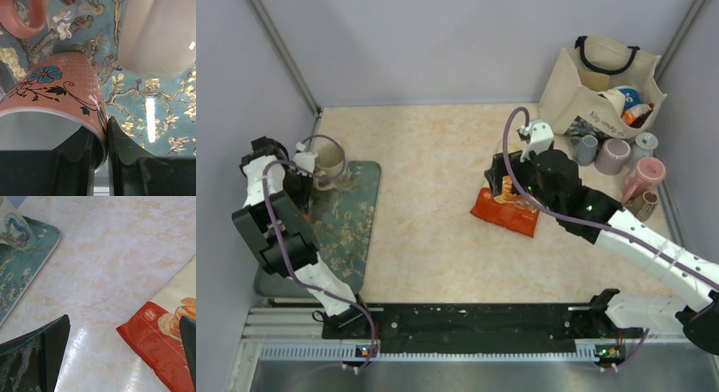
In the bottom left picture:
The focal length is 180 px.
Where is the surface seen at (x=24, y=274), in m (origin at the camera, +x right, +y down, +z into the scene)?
(-0.204, -0.056, 0.559)

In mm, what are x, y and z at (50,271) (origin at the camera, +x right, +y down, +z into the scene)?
(-130, -65, 541)

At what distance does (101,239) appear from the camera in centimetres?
52.5

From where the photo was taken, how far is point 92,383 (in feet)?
1.28

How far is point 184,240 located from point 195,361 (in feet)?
1.35

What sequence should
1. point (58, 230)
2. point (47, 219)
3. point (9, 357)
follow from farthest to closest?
point (47, 219), point (58, 230), point (9, 357)

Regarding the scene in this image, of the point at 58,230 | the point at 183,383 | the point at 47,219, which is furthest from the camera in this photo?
the point at 47,219

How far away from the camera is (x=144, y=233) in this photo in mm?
487

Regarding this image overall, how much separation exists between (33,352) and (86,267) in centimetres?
42.1

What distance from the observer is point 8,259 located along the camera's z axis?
60.0 cm

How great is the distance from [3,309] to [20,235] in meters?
0.20

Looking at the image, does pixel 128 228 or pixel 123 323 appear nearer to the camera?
pixel 123 323

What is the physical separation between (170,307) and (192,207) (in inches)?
12.11

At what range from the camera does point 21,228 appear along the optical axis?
0.54 m

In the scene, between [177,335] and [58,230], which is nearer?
[177,335]

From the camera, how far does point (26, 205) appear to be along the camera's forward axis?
27.03 inches

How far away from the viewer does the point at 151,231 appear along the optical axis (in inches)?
19.00

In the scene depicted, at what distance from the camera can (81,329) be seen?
444 millimetres

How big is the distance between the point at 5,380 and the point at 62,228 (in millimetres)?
569

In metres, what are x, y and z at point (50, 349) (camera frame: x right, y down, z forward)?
(-0.028, 0.033, 0.116)

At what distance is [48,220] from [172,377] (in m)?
0.57

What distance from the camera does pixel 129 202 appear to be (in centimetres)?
54.6

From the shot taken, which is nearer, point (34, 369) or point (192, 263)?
point (34, 369)
